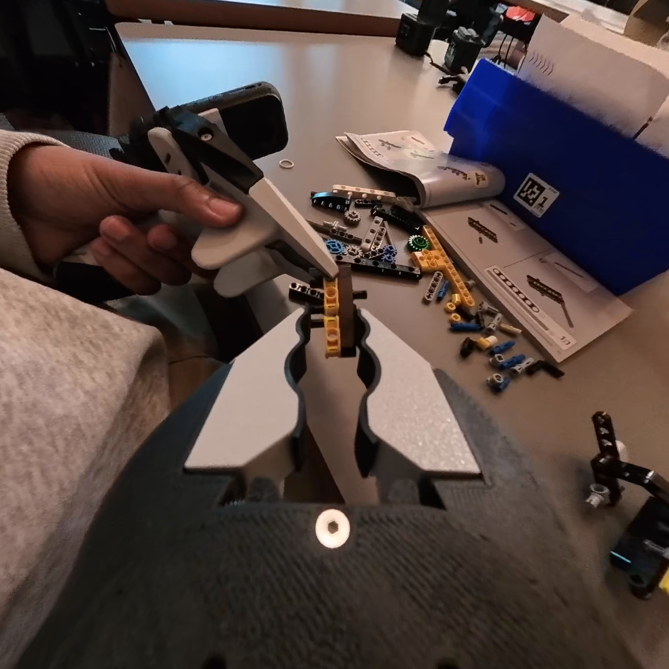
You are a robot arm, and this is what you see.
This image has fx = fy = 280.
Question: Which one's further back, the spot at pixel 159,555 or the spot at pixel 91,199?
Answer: spot at pixel 91,199

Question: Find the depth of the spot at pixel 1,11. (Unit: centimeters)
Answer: 56.2

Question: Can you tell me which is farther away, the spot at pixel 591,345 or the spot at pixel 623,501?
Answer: spot at pixel 591,345

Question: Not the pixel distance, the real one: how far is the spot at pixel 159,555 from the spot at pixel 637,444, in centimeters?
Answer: 28.9

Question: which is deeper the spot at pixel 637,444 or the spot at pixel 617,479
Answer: spot at pixel 637,444

